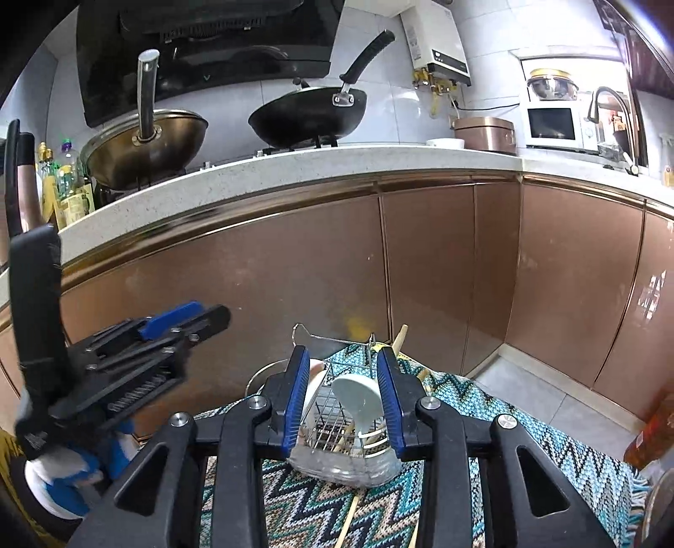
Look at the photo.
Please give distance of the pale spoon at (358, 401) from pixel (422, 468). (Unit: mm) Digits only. 148
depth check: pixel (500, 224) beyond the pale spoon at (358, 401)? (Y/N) Y.
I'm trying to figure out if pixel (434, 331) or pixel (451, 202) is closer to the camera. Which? pixel (451, 202)
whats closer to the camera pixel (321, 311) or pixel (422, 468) pixel (422, 468)
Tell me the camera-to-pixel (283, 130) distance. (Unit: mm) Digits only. 530
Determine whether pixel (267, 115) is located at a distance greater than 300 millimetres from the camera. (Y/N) Y.
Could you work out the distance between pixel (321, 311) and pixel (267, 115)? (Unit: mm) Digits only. 469
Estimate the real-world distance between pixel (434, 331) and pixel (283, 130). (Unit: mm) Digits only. 612
